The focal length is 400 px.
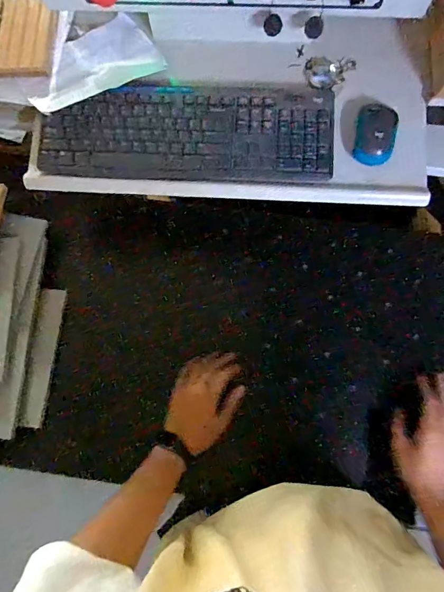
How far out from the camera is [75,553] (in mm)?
417

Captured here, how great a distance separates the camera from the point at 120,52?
24.35 inches

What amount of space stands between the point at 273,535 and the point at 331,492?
133mm

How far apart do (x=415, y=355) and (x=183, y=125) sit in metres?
0.521

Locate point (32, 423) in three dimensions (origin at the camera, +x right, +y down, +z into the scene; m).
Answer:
(-0.308, 0.207, 0.652)

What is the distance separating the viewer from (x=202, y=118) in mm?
592

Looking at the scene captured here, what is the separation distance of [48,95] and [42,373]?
430mm

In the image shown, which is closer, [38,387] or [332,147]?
[332,147]

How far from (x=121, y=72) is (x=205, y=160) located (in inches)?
7.04

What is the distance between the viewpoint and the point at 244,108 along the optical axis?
0.591m

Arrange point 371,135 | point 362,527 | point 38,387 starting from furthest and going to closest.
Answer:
point 38,387 → point 371,135 → point 362,527

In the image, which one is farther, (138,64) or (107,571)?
(138,64)

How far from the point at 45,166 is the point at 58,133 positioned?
2.07 inches

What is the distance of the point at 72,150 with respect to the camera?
23.69 inches

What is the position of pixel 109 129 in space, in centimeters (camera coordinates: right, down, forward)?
(-16.8, -24.9, 59.9)

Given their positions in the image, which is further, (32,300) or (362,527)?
(32,300)

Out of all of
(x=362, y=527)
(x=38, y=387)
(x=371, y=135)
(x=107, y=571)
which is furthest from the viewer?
(x=38, y=387)

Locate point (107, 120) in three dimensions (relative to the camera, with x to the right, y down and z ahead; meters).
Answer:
(-0.170, -0.260, 0.595)

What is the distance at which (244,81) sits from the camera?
64.2 centimetres

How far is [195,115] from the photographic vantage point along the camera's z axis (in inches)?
23.28

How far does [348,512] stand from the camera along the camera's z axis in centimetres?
50.8

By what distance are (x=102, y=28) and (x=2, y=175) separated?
284mm

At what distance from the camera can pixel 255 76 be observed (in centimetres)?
63.4
